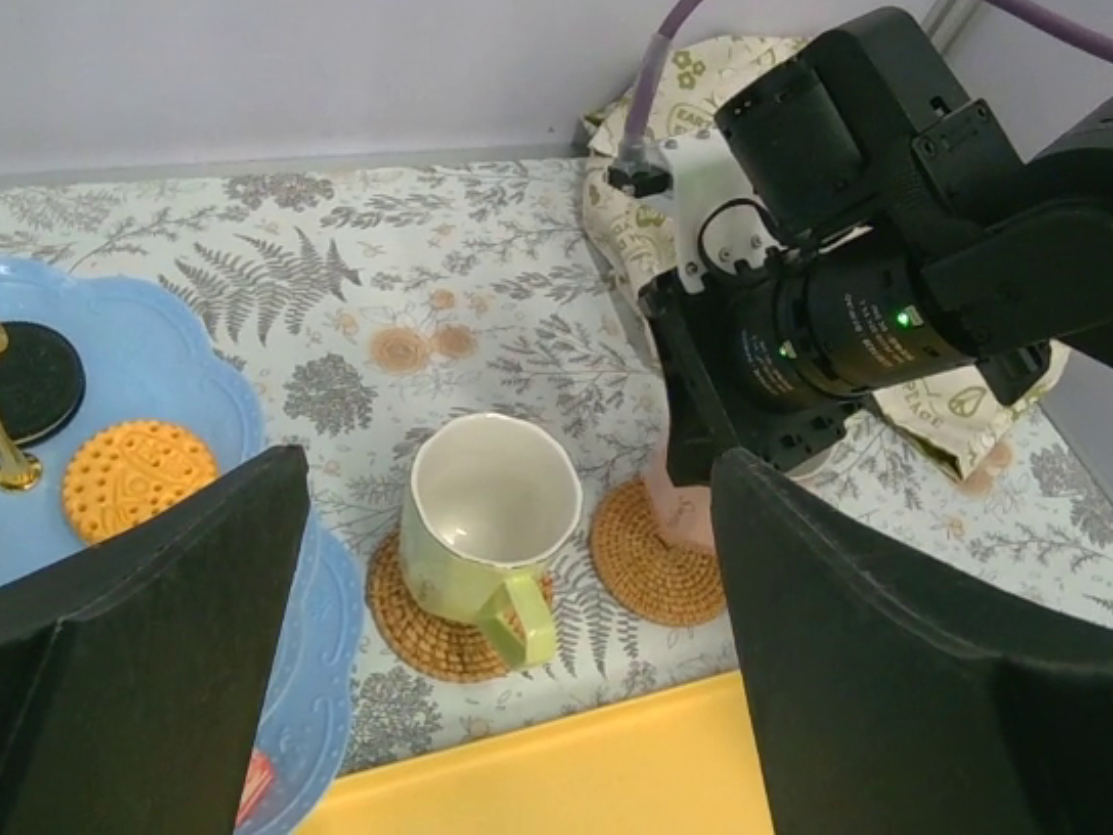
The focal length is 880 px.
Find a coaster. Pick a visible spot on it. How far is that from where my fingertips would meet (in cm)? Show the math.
Where the fingertips would meet: at (510, 465), depth ≈ 14.9 cm
Coaster: at (661, 578), depth ≈ 54.1 cm
Forward = object depth - fingertip depth = 54.1 - 14.9 = 39.2 cm
Right of the fingertips ≈ 8.7 cm
Down from the fingertips ≈ 11.9 cm
Distance = sqrt(forward^2 + right^2 + down^2) = sqrt(39.2^2 + 8.7^2 + 11.9^2) = 41.9 cm
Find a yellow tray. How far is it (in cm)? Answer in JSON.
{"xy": [643, 764], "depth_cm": 47.1}
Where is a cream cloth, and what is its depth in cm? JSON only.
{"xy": [944, 410], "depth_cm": 67.5}
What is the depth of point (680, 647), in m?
0.521
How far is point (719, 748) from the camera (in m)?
0.486
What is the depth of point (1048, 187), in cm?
23.7
